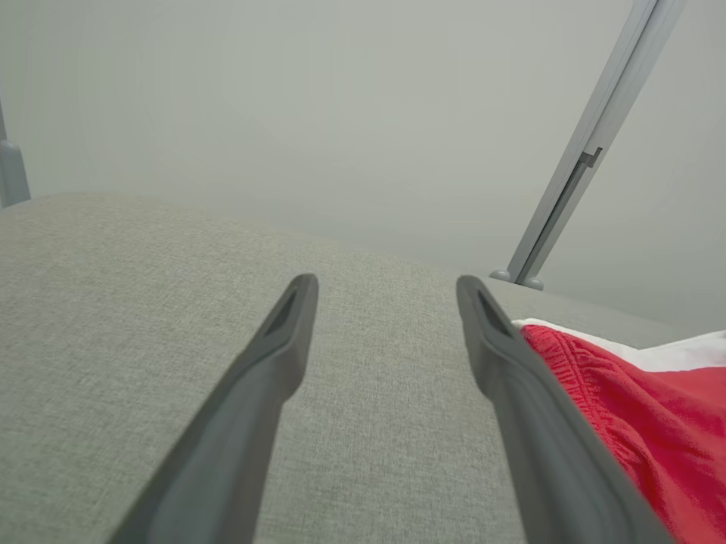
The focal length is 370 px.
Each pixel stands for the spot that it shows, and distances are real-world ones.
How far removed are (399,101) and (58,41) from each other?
0.576 metres

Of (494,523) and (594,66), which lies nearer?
(494,523)

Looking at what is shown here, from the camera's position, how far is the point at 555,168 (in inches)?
23.73

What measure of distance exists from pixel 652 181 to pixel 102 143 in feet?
3.242

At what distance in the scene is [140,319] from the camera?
0.250m

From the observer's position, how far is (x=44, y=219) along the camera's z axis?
34.2 cm

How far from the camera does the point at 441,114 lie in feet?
1.929

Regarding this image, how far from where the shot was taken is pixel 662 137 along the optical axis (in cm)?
55.2

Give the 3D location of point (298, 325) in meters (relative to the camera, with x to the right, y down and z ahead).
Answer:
(-0.015, 0.012, 0.090)

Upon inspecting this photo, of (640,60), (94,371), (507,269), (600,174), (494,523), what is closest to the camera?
(494,523)

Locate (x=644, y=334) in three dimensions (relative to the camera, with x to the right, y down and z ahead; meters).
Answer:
(0.302, 0.068, 0.370)

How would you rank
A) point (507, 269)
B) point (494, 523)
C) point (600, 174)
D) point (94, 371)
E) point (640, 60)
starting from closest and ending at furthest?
point (494, 523) < point (94, 371) < point (640, 60) < point (600, 174) < point (507, 269)

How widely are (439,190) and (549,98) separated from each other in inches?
8.97

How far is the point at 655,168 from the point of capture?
1.890ft

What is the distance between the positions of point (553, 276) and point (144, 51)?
0.828m

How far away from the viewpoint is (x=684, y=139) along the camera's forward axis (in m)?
0.546

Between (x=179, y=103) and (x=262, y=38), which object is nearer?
(x=262, y=38)

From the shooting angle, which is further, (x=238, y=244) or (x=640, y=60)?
(x=640, y=60)

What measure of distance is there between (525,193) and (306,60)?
42.7 cm

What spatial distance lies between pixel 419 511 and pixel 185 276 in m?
0.230

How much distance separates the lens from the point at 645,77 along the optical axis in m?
0.513

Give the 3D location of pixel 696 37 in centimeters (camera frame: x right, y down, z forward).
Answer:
(49.3, -34.9, 47.7)

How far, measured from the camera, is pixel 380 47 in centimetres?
55.5
